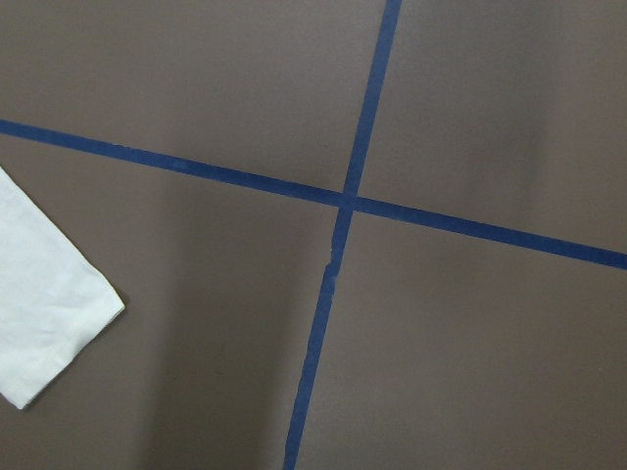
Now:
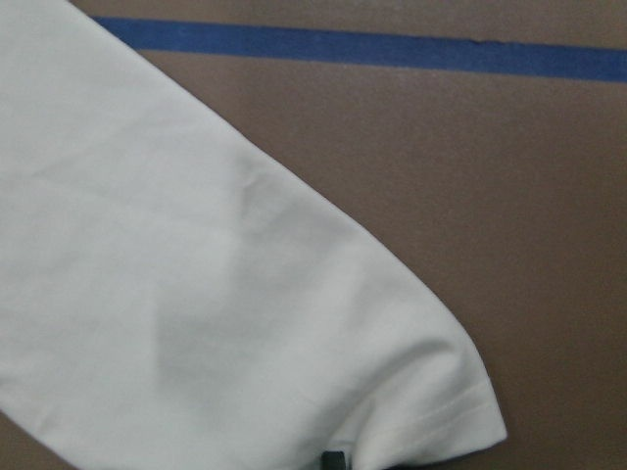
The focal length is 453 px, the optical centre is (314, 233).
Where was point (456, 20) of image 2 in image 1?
[109, 132]
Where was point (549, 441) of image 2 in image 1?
[131, 326]
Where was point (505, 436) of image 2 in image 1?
[112, 322]
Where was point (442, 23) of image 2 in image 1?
[103, 133]
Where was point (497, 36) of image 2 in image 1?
[125, 142]
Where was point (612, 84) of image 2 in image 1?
[172, 170]
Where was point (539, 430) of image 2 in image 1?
[127, 321]
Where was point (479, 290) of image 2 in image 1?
[108, 255]
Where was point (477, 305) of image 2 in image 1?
[106, 261]
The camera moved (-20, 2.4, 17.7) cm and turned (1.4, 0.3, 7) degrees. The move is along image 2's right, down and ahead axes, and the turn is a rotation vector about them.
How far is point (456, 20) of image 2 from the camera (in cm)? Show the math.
Same point in image 1: (109, 132)
Lens distortion: small
Without the rotation = (109, 132) rotated by (-1.4, -0.3, -7) degrees = (97, 169)
Disparity in x = 97 - 456 = -359 px
Pixels from centre = 97 - 314 = -217 px
Depth = (focal length * move right - pixels from centre * move ahead) / disparity = (453 * (-20) - (-217) * 17.7) / (-359) = (-9060 - (-3840.9)) / (-359) = -5219.1 / (-359) = 14.5 cm
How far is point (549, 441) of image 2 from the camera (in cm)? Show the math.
Same point in image 1: (131, 326)
Lens distortion: small
Without the rotation = (131, 326) rotated by (-1.4, -0.3, -7) degrees = (141, 360)
Disparity in x = 141 - 549 = -408 px
Pixels from centre = 141 - 314 = -173 px
Depth = (focal length * move right - pixels from centre * move ahead) / disparity = (453 * (-20) - (-173) * 17.7) / (-408) = (-9060 - (-3062.1)) / (-408) = -5997.9 / (-408) = 14.7 cm
